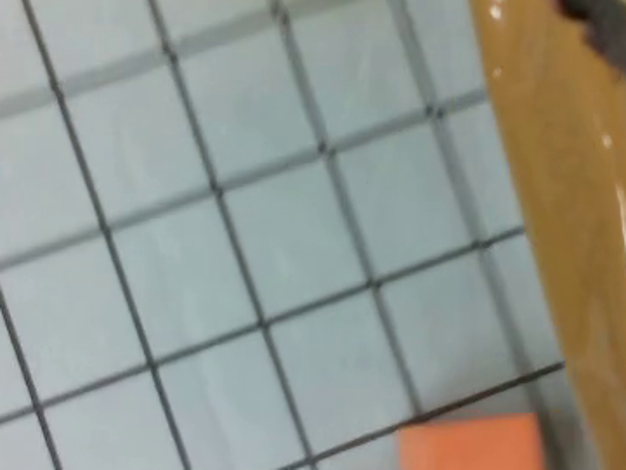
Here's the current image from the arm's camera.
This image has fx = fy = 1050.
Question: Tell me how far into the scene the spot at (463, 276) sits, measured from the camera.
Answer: ~36.0 centimetres.

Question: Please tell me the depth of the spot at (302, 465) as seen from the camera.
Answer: ~35.1 centimetres.

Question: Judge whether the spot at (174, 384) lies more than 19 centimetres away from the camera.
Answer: Yes.

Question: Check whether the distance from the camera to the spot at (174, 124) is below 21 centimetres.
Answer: No.

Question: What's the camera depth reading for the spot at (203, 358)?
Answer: ~35.4 centimetres.

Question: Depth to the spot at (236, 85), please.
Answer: ~36.3 centimetres.

